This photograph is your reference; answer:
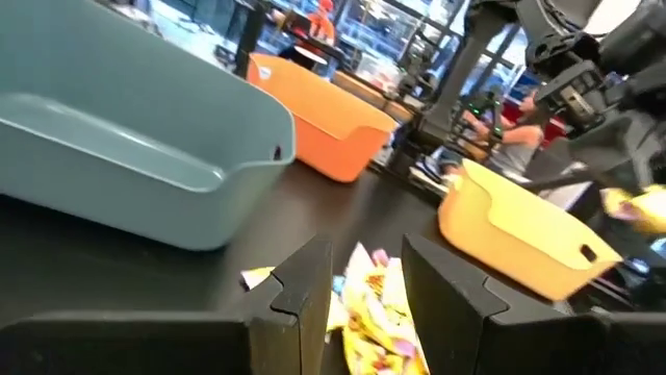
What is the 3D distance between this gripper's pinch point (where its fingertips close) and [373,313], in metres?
0.202

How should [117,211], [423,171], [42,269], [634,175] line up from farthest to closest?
[423,171] → [634,175] → [117,211] → [42,269]

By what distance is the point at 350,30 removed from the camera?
4.146 metres

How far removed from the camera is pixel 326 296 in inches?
3.55

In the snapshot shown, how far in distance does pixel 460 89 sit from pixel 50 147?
0.654m

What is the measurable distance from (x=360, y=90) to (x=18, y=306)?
2.119 meters

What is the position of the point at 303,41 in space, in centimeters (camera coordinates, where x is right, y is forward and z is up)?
(-41.1, 421.2, 187.9)

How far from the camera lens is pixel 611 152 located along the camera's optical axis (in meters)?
0.321

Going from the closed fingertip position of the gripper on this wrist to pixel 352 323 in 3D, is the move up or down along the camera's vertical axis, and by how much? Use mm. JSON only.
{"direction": "down", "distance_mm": 97}

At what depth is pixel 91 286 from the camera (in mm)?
238

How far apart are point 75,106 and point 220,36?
452.4 cm

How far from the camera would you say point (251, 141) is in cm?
41.1

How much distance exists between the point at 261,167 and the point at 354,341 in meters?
0.162

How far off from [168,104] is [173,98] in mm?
10

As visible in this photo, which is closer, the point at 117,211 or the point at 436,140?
the point at 117,211

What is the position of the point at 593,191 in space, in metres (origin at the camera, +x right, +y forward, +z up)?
(0.527, 0.683, 0.000)

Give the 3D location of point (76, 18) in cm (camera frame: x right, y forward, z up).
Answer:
(-25.8, 33.1, 17.1)

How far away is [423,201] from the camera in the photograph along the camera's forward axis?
28.49 inches

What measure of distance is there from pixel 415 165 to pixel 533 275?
0.347 m

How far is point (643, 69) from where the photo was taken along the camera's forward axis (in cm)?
35.8

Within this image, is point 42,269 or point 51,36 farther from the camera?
point 51,36

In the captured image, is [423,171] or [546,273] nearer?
[546,273]

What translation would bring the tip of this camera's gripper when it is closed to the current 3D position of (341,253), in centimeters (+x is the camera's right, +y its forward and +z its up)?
(-0.3, 30.8, -5.8)

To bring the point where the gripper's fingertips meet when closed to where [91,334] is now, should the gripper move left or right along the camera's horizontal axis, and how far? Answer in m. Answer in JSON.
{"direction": "left", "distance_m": 0.036}

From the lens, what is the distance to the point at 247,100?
401 mm

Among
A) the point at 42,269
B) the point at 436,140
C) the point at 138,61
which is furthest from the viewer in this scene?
the point at 436,140

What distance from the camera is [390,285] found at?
1.086 feet
